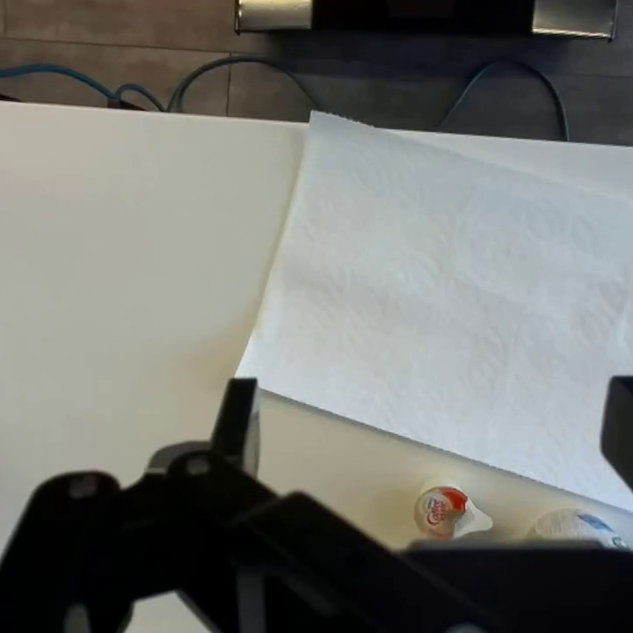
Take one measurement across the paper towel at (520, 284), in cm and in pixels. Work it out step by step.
Physical span ≈ 17.5 cm
Edge pixels: (465, 456), (553, 182)
Apparent span = √((553 - 465)² + (456 - 182)²) = 288 px
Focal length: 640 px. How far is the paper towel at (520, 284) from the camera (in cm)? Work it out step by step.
Depth = focal length × physical span / apparent span = 640 × 17.5 / 288 = 38.9 cm
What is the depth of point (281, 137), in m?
0.393
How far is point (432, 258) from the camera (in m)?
0.394
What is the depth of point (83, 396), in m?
0.442
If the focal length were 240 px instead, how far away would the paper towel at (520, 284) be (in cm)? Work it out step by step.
Depth = focal length × physical span / apparent span = 240 × 17.5 / 288 = 14.6 cm
